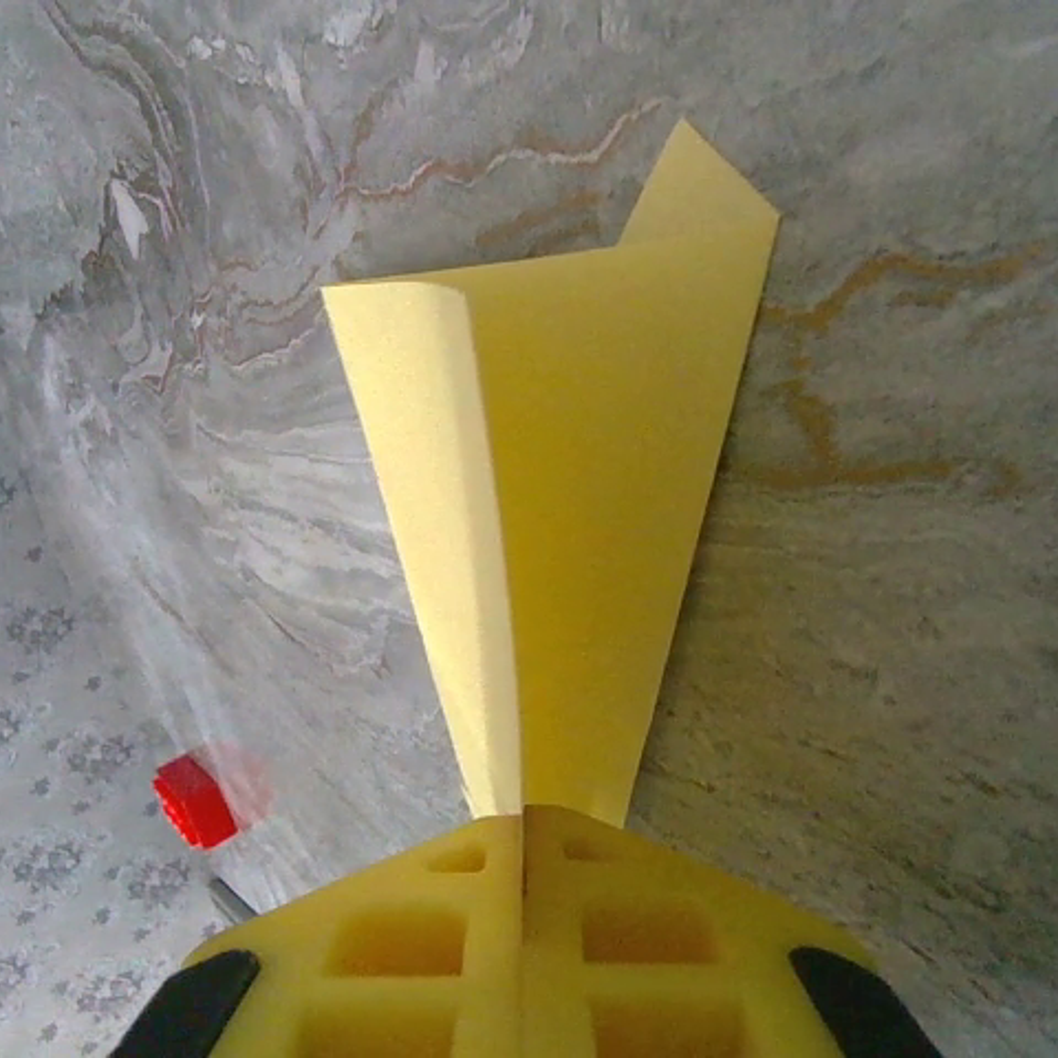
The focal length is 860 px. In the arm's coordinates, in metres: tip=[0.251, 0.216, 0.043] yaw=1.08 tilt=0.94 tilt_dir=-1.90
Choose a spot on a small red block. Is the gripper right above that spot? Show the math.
Small red block: pixel (190, 794)
Where the gripper would land: (707, 734)
Gap right in the image ≈ -0.302 m
Gap up in the image ≈ -0.275 m
Image right, in the arm's axes = (cos(yaw), sin(yaw)) = (cos(1.08), sin(1.08)) = (0.471, 0.882)
Image up, in the arm's axes = (-sin(yaw), cos(yaw)) = (-0.882, 0.471)
Move = gap right × image right + gap up × image up = -0.302 × (0.471, 0.882) + (-0.275) × (-0.882, 0.471) = (0.100, -0.396) m
Target = tip + move = (0.251, 0.216) + (0.100, -0.396) = (0.351, -0.180) m
Length of the move = √(0.100² + (-0.396)²) = 0.408 m
Lined up (within 0.02 m)? 0.408 ≥ 0.02, so no
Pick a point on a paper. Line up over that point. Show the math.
Paper: pixel (543, 402)
Where the gripper would land: (707, 734)
Gap right in the image ≈ -0.016 m
Gap up in the image ≈ 0.044 m
Image right, in the arm's axes = (cos(yaw), sin(yaw)) = (cos(1.08), sin(1.08)) = (0.471, 0.882)
Image up, in the arm's axes = (-sin(yaw), cos(yaw)) = (-0.882, 0.471)
Move = gap right × image right + gap up × image up = -0.016 × (0.471, 0.882) + 0.044 × (-0.882, 0.471) = (-0.046, 0.007) m
Target = tip + move = (0.251, 0.216) + (-0.046, 0.007) = (0.205, 0.223) m
Length of the move = √((-0.046)² + 0.007²) = 0.047 m
Lined up before the move (within 0.02 m)? 0.047 ≥ 0.02, so no
